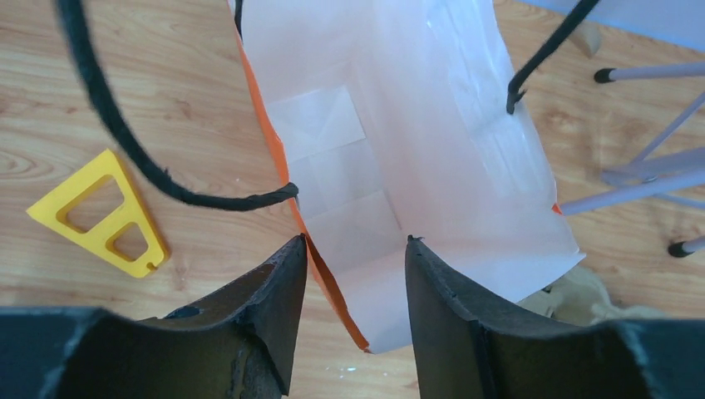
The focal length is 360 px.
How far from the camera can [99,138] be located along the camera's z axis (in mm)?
380

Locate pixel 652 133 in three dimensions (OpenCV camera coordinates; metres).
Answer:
(0.405, -0.096, 0.490)

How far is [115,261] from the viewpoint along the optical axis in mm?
355

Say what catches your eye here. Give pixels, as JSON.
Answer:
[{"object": "black cord handle", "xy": [124, 145]}]

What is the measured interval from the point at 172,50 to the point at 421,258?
41.4 centimetres

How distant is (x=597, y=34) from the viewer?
0.491 m

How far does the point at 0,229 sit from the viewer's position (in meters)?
0.356

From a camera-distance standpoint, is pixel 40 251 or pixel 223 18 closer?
pixel 40 251

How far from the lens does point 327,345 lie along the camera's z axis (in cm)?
39.2

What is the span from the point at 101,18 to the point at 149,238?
254 mm

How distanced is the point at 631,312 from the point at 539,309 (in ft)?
0.280

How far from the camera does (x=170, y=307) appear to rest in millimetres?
372

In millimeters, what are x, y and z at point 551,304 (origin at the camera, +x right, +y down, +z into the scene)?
(213, 113, 395)

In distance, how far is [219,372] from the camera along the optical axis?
0.186ft

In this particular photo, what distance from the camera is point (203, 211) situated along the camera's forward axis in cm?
38.8

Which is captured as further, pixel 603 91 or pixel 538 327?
pixel 603 91

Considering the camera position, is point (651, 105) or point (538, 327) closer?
point (538, 327)

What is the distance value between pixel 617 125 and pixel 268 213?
47.2 cm
